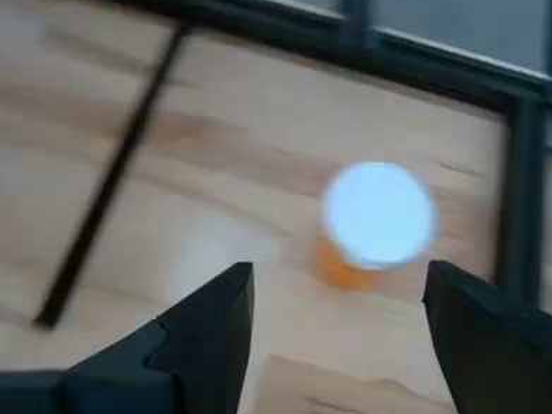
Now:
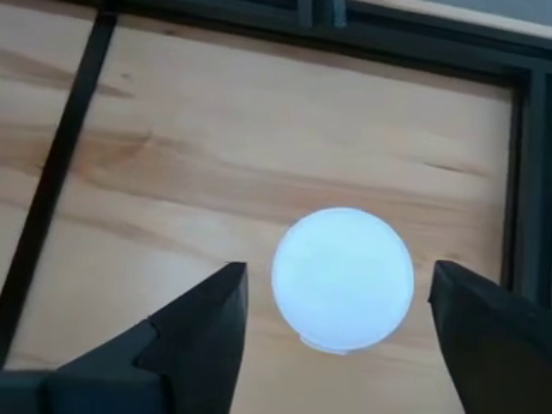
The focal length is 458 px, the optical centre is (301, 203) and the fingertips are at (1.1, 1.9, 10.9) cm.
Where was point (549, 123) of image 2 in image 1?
[535, 139]
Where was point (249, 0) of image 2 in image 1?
[300, 25]
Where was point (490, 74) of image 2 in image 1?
[488, 100]
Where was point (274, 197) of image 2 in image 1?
[306, 177]
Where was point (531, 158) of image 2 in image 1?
[519, 163]
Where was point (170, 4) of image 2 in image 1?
[238, 22]
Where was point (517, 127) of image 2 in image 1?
[508, 143]
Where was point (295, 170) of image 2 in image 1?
[325, 157]
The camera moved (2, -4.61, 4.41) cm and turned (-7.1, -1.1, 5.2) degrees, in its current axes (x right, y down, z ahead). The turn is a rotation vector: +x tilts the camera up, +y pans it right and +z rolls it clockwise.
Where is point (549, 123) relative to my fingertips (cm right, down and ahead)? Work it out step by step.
Same point in image 1: (535, 139)
Lens distortion: small
With the camera's turn undone = (535, 139) rotated by (7.1, 1.1, -5.2) degrees = (543, 56)
Shift in y = 56 - 123 = -67 px
Pixels from centre = 56 - 203 = -147 px
Depth = (focal length · move down - pixels from centre · move ahead) / shift = (458 · (-4.61) - (-147) · 4.41) / (-67) = (-2111.38 - (-648.27)) / (-67) = -1463.11 / (-67) = 21.8 cm
Right of the camera = (x - centre x) · depth / focal length = (549 - 301) · 21.8 / 458 = 11.8 cm
Down from the camera = (y - centre y) · depth / focal length = (123 - 203) · 21.8 / 458 = -3.8 cm
From the fingertips = (right, down, depth) - fingertips = (11.8, -3.8, 21.8) - (1.1, 1.9, 10.9) = (10.7, -5.7, 10.9) cm
Would the fingertips close on that exact spot? no
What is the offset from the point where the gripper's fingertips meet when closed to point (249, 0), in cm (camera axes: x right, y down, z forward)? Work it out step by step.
Same point in image 1: (300, 25)
Lens distortion: small
With the camera's turn undone = (300, 25) rotated by (7.1, 1.1, -5.2) degrees = (289, -43)
Shift in y = -43 - 0 = -43 px
Pixels from centre = -43 - 203 = -246 px
Depth = (focal length · move down - pixels from centre · move ahead) / shift = (458 · (-4.61) - (-246) · 4.41) / (-43) = (-2111.38 - (-1084.86)) / (-43) = -1026.52 / (-43) = 23.9 cm
Right of the camera = (x - centre x) · depth / focal length = (249 - 301) · 23.9 / 458 = -2.7 cm
Down from the camera = (y - centre y) · depth / focal length = (0 - 203) · 23.9 / 458 = -10.6 cm
From the fingertips = (right, down, depth) - fingertips = (-2.7, -10.6, 23.9) - (1.1, 1.9, 10.9) = (-3.8, -12.5, 13.0) cm
Would the fingertips close on that exact spot? no
